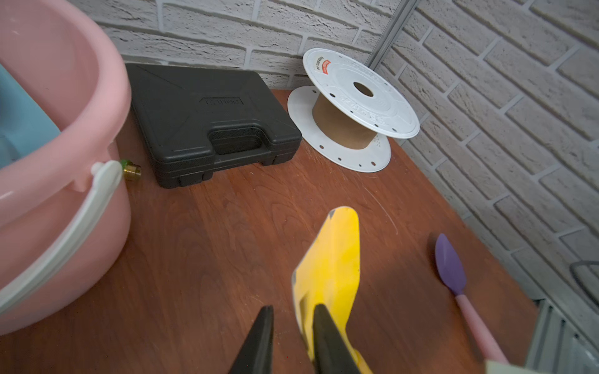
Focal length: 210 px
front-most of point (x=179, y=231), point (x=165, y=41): Point (x=179, y=231).
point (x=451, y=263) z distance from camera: 41.1 centimeters.
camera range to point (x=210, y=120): 30.3 centimeters.
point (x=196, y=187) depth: 30.2 centimeters.
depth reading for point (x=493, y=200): 52.1 centimeters.
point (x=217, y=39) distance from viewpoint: 42.4 centimeters.
